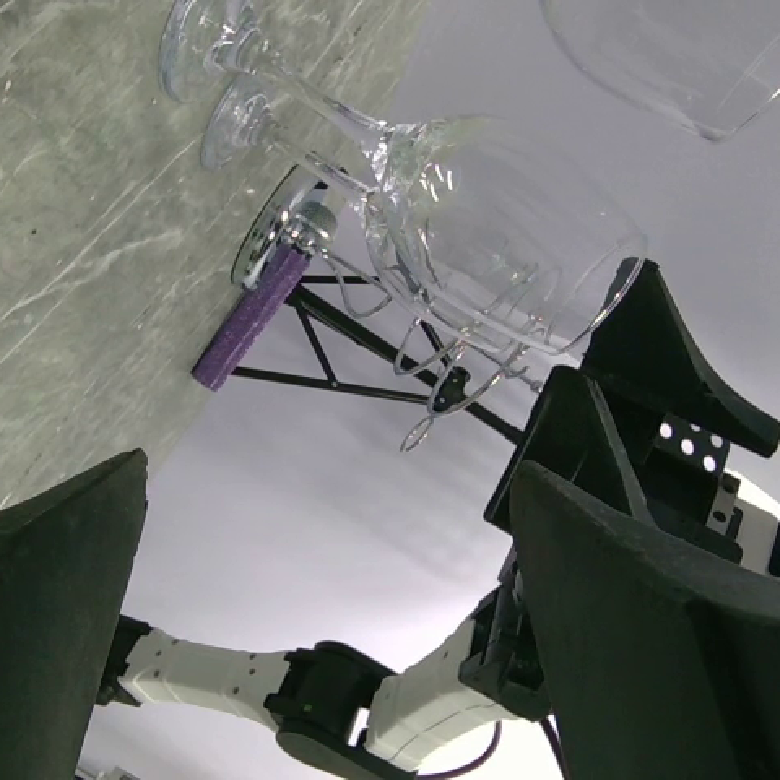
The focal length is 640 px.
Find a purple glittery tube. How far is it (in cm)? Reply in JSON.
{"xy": [262, 301], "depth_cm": 70.7}
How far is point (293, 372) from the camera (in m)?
1.075
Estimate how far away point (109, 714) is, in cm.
96.6
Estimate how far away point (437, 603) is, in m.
1.078
